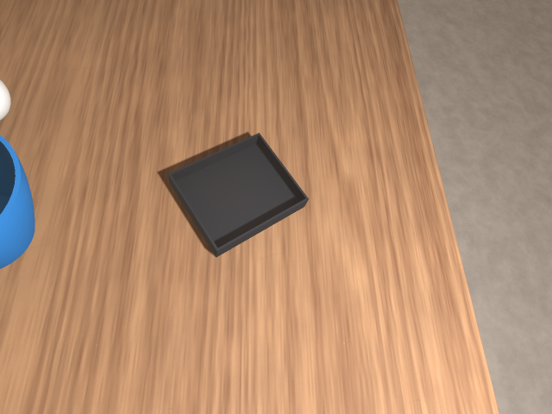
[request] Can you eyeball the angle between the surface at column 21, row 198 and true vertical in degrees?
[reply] 7
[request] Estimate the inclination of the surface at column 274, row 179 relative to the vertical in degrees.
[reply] 90
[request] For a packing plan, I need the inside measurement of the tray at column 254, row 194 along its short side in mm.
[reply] 71
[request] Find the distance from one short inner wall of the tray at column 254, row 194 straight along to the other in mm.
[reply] 84
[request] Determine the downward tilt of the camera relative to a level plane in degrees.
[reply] 62
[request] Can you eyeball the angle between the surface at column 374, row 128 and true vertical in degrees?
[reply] 90
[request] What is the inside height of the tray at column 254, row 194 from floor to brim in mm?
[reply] 13
